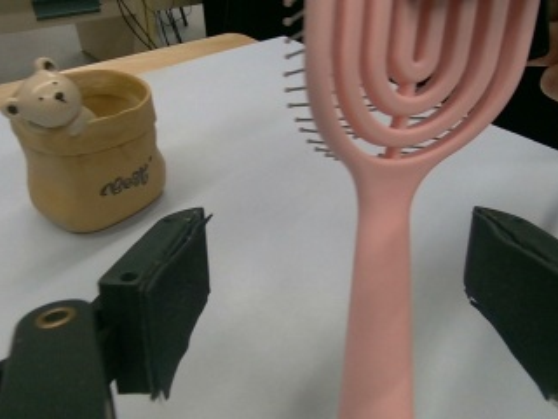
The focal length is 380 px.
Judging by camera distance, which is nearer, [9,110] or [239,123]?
[9,110]

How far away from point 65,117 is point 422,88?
0.574 feet

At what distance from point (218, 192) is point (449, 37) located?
21.9 centimetres

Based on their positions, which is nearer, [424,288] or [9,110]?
[9,110]

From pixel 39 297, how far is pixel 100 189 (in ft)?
0.22

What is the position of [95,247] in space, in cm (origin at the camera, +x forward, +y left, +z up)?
(24.4, 11.6, -2.4)

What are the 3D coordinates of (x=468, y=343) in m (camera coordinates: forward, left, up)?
(0.214, -0.110, -0.078)

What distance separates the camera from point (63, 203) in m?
0.23

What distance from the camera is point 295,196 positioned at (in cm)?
29.8

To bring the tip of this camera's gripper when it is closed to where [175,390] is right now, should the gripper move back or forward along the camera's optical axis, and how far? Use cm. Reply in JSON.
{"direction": "forward", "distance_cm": 7.1}

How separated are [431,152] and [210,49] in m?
0.51

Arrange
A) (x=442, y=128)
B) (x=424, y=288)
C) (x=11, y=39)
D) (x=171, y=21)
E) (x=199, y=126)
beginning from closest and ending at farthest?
(x=442, y=128) < (x=424, y=288) < (x=199, y=126) < (x=171, y=21) < (x=11, y=39)

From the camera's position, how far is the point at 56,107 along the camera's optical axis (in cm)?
18.9

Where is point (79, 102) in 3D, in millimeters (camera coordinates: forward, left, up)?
(198, 102, 55)

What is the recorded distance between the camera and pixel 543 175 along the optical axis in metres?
0.35

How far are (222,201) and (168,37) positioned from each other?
1576mm

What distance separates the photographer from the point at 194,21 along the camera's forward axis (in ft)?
6.67

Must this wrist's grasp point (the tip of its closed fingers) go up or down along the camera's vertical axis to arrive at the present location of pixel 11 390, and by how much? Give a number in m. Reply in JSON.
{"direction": "down", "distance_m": 0.016}

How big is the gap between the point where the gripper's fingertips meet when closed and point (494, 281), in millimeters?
46

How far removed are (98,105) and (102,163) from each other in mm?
67

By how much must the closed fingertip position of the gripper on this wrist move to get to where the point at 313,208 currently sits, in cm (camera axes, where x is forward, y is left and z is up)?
(17.6, -1.1, 0.8)

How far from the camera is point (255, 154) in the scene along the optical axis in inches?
13.17

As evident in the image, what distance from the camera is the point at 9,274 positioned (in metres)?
0.22

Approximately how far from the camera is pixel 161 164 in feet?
0.88

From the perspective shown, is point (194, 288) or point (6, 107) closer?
point (194, 288)

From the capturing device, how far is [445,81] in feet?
0.32

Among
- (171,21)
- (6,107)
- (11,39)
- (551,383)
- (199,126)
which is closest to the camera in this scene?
(551,383)
